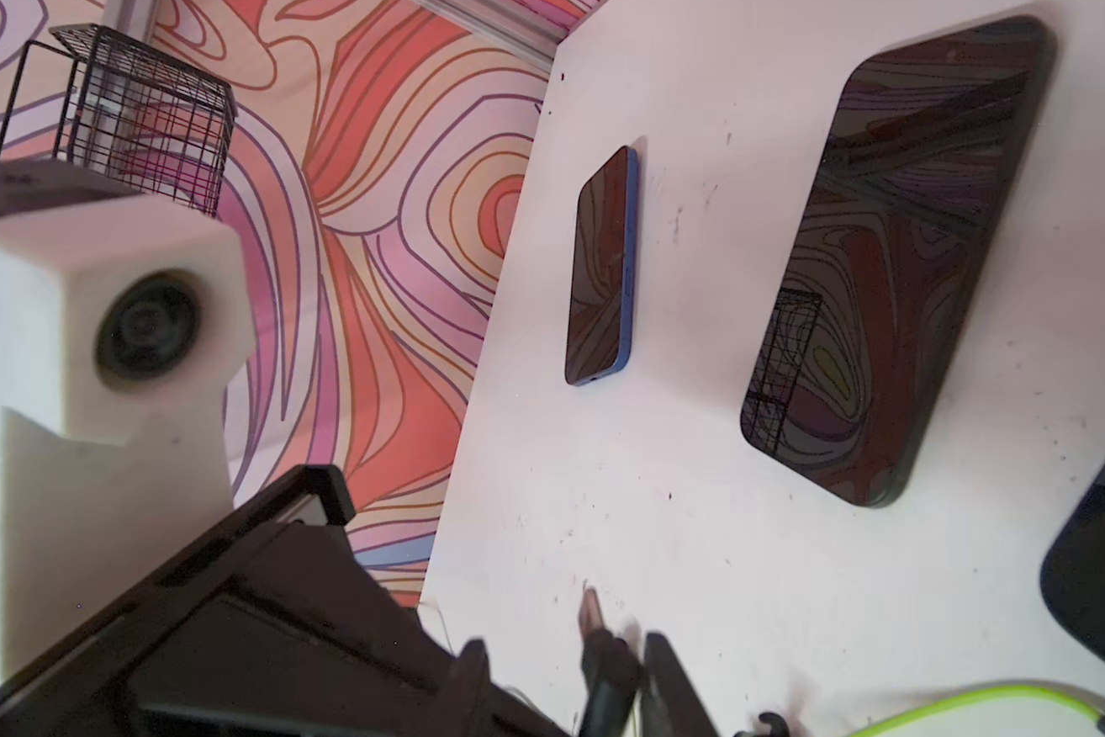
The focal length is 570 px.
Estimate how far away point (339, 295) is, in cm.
60.0
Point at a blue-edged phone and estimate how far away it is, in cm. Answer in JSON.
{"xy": [609, 199], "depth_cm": 39.4}
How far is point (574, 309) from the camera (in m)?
0.413
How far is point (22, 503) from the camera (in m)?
0.098
